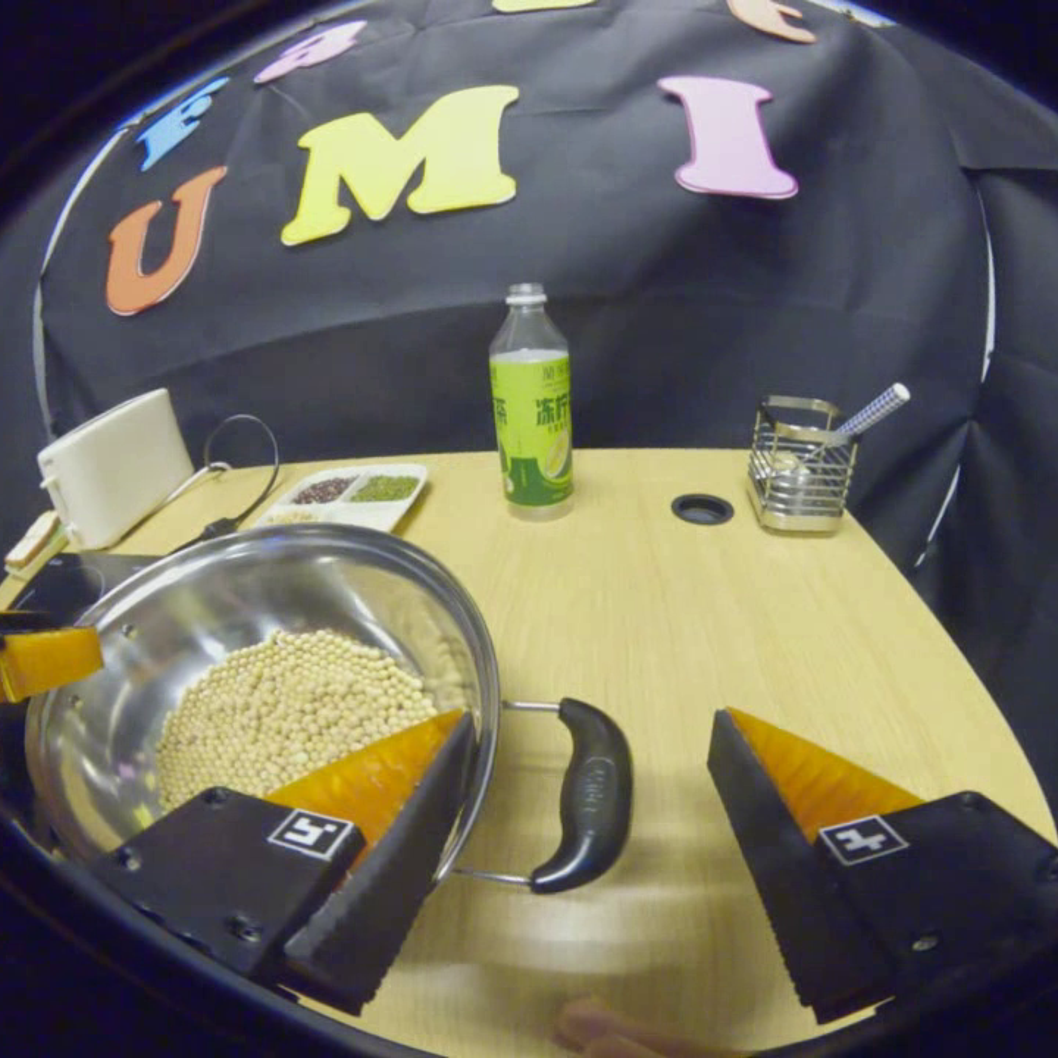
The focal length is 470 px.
(1) Imagine wiping the image blank with a sideways stroke beginning at the right border. Does the metal holder @ (803, 453) vanish ahead of the centre point?
Solution: Yes
(2) Would a gripper starting at the left edge of the image have more or less risk of hitting the wide steel pot @ (287, 578) than one at the right edge?
Solution: More
